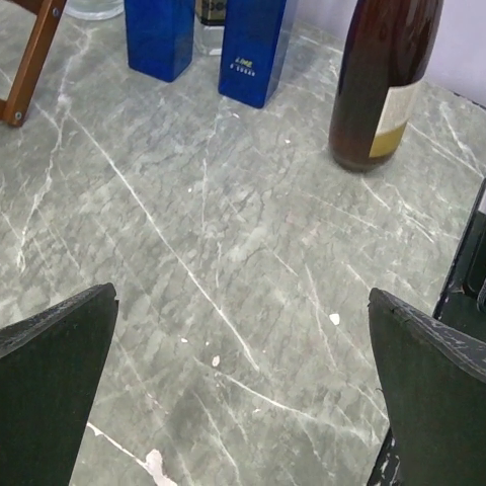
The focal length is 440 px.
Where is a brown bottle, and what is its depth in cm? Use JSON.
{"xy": [395, 24], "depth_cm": 34.4}
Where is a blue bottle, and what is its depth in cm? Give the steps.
Pixel: (160, 19)
Endpoints: (127, 41), (192, 41)
Apparent size = 192 - 127 = 65 px
True size ≈ 7.4 cm
Depth = focal length · true size / apparent size = 440 · 7.4 / 65 = 50.1 cm
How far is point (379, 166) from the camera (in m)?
0.465
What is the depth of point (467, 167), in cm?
52.0
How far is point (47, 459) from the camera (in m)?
0.102
